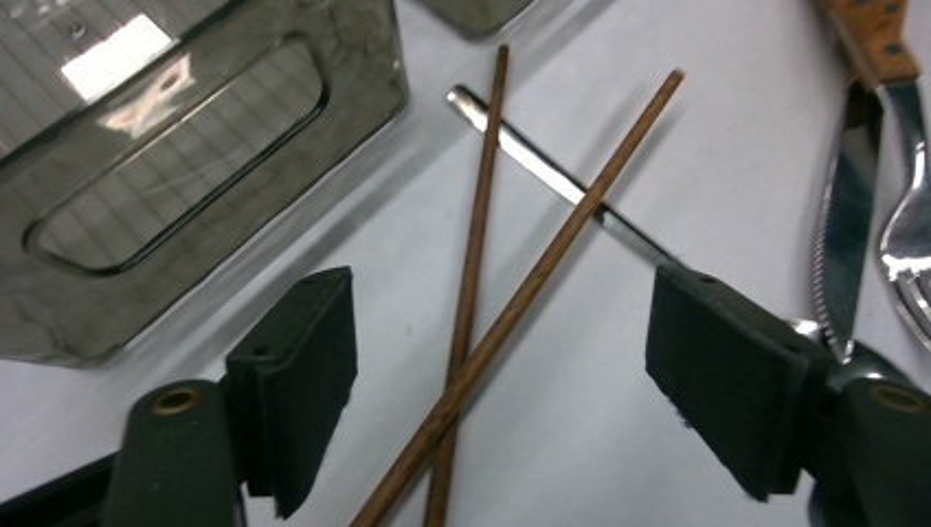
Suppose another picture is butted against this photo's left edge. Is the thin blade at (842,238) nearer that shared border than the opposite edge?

no

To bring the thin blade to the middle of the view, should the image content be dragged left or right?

left

